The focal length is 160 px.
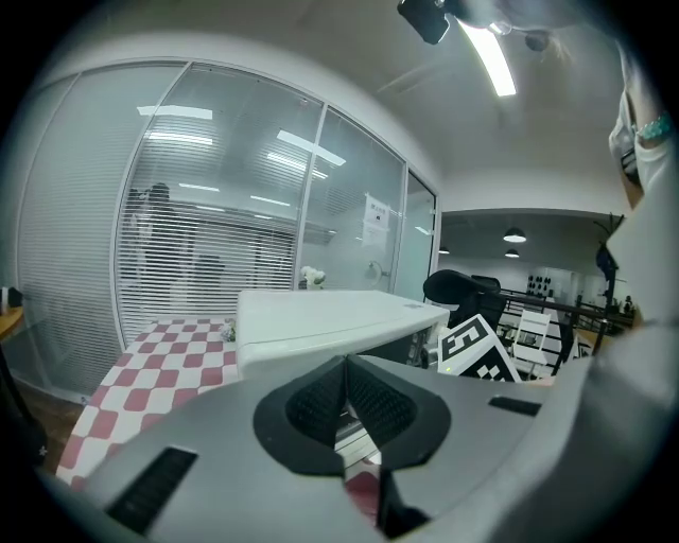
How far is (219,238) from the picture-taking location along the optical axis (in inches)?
28.26

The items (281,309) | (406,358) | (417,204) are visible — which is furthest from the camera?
(417,204)

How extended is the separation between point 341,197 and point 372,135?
2.534ft

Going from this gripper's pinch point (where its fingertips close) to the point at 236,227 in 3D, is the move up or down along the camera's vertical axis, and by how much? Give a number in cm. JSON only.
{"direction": "up", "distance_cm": 29.7}

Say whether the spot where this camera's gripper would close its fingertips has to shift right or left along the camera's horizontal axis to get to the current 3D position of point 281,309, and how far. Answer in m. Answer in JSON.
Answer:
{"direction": "left", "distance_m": 0.102}

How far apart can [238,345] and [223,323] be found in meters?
0.747

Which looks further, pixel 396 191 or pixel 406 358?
pixel 396 191

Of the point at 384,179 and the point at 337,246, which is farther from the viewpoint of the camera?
the point at 384,179

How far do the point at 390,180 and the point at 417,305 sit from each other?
4.841 ft

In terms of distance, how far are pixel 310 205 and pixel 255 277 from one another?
0.567 meters

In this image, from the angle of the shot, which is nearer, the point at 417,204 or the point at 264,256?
the point at 264,256

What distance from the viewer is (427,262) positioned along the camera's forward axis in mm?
2106

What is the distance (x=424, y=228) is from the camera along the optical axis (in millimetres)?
1969

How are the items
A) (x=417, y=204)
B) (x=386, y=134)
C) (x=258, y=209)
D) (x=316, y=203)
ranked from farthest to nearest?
(x=417, y=204), (x=386, y=134), (x=316, y=203), (x=258, y=209)

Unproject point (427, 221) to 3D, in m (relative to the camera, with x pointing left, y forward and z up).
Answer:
(-1.183, 1.990, 0.705)

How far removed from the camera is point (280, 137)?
80.3 centimetres

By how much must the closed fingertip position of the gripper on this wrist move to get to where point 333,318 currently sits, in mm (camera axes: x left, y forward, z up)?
(19, 122, -15)

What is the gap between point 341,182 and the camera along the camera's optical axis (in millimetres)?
1099

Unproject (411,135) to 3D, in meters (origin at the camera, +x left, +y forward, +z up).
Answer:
(-0.870, 1.527, 1.703)

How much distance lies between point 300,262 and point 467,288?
88.1 cm

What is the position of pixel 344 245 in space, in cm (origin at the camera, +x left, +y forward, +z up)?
(-2.6, 119.1, 20.2)

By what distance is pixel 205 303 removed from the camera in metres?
0.698

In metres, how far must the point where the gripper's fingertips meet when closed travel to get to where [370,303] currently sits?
0.241

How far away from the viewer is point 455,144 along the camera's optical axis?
1.801 m

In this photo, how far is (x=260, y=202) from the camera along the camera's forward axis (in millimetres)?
816

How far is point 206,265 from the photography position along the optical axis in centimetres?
69.3

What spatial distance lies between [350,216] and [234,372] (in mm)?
1154
